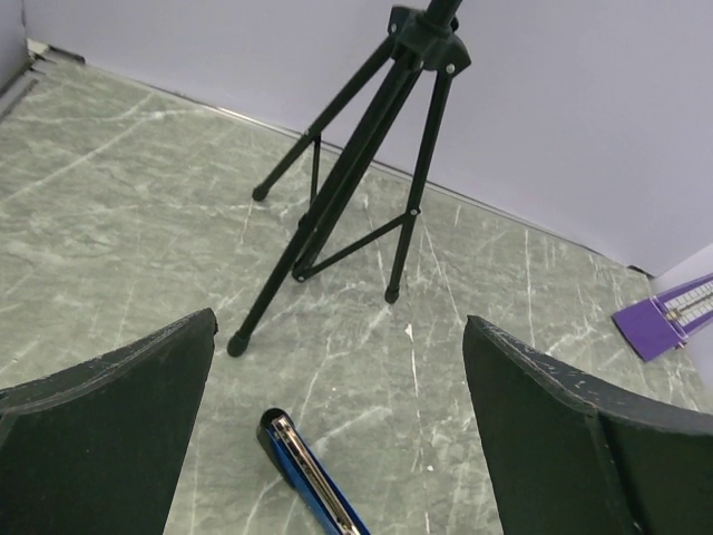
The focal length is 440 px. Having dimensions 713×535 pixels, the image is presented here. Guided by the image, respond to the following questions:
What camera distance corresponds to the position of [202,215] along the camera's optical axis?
51.6cm

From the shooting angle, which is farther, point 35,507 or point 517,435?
point 517,435

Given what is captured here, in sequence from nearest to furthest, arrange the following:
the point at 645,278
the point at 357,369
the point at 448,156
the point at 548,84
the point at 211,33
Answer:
the point at 357,369
the point at 211,33
the point at 548,84
the point at 448,156
the point at 645,278

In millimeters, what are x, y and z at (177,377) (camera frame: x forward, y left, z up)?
(118, 48, -29)

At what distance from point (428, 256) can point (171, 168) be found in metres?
0.369

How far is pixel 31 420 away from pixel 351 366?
428 mm

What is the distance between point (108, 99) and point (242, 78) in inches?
7.00

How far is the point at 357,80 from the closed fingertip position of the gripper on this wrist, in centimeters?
28.5

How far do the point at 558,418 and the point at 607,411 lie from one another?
1.2cm

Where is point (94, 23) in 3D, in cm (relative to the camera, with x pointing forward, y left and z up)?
(56.2, 34.0, 32.1)

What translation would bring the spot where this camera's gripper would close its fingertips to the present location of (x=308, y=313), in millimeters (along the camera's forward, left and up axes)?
(349, 48, -32)

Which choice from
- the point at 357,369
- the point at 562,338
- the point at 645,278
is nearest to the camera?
the point at 357,369

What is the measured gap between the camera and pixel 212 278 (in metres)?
0.473

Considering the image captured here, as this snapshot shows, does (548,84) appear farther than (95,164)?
Yes

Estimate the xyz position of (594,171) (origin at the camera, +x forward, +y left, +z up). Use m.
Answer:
(0.738, -0.408, 0.169)

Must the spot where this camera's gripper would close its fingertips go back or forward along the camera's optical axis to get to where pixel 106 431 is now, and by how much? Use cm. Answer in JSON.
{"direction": "back", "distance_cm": 6.5}

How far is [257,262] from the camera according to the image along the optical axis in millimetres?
512

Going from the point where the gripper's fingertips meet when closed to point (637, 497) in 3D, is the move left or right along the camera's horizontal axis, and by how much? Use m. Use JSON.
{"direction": "right", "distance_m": 0.045}

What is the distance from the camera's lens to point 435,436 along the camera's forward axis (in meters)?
0.474

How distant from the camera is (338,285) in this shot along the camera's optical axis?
1.779ft

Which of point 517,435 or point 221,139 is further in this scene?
point 221,139

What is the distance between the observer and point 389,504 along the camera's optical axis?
40.9cm

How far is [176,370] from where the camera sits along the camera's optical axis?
4.62 inches

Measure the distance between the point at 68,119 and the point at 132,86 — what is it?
4.46 inches

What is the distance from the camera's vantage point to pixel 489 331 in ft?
0.403

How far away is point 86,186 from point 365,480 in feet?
1.399

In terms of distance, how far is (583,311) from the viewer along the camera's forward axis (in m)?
0.733
